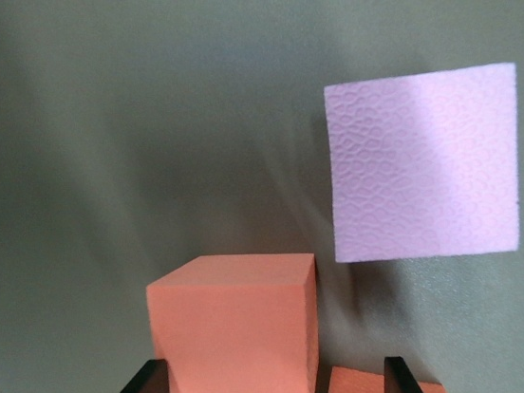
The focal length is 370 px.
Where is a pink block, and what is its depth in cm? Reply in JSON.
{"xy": [424, 142], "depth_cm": 11.6}
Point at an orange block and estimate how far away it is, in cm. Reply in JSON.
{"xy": [234, 320], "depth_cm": 13.2}
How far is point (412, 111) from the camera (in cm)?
11.5
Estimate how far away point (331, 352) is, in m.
0.191
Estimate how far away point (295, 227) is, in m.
0.185
